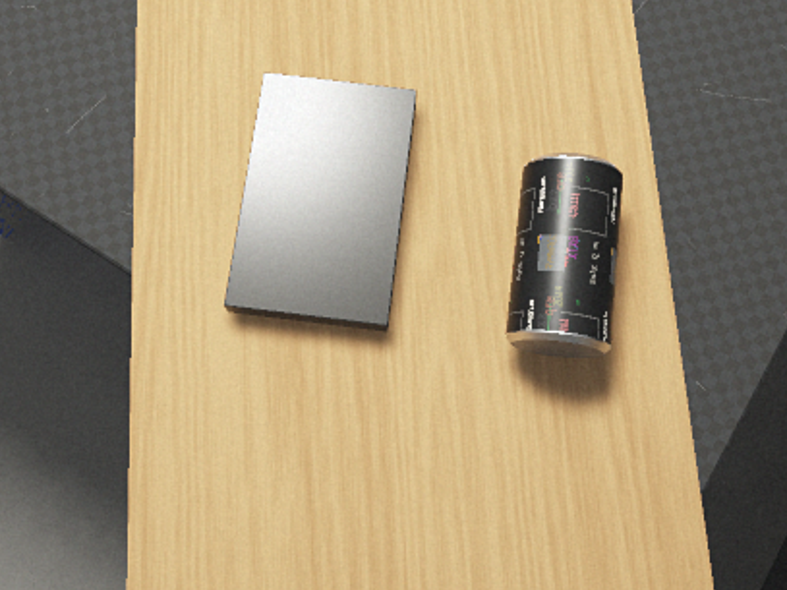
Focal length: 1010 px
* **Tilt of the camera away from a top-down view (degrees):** 12 degrees
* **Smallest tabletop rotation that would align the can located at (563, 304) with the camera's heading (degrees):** 5 degrees
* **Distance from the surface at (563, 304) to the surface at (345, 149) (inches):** 7 inches
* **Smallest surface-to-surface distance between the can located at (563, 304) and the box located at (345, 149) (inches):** 3 inches
